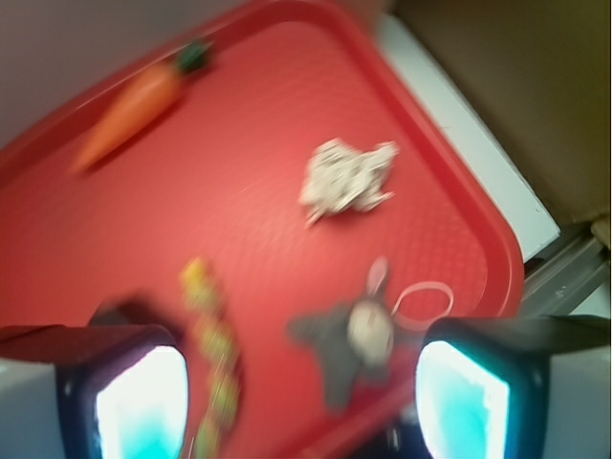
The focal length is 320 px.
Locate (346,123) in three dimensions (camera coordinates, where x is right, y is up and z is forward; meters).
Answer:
(0.042, 0.083, 0.235)

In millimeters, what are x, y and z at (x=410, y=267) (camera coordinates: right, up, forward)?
(83, -23, 217)

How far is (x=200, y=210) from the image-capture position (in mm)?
226

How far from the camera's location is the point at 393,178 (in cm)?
22.7

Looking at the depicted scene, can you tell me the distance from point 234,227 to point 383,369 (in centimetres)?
13.6

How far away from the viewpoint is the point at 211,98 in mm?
239

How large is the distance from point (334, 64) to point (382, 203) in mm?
117

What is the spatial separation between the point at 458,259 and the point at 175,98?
9.53 inches

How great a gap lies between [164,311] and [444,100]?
0.265 metres

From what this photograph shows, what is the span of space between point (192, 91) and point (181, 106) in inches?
0.60

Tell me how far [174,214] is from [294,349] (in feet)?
0.413

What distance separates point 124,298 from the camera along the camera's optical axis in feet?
0.711

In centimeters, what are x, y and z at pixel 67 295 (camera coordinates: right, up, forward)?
(-16.0, -4.4, 21.7)

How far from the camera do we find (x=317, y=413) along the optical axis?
0.201 metres

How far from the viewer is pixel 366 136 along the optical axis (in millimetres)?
233

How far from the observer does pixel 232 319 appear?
214 mm

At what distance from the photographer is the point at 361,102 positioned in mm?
238

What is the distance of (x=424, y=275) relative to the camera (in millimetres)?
216
